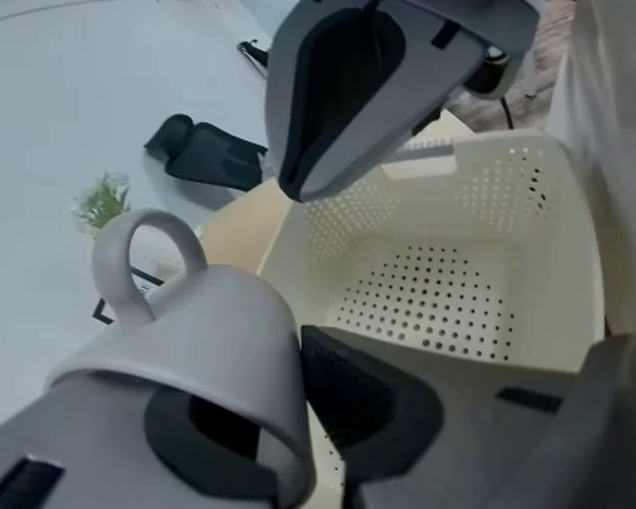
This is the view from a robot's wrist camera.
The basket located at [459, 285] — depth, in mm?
That's 256mm.
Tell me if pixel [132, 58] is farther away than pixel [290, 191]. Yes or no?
yes
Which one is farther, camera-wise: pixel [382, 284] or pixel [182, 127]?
Looks like pixel [182, 127].
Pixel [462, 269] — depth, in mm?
Estimated at 260mm.
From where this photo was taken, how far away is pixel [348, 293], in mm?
The depth is 328mm.
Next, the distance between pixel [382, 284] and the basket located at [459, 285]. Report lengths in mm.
Roughly 95mm.
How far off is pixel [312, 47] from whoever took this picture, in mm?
Maybe 81mm.
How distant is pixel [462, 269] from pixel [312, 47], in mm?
~277mm
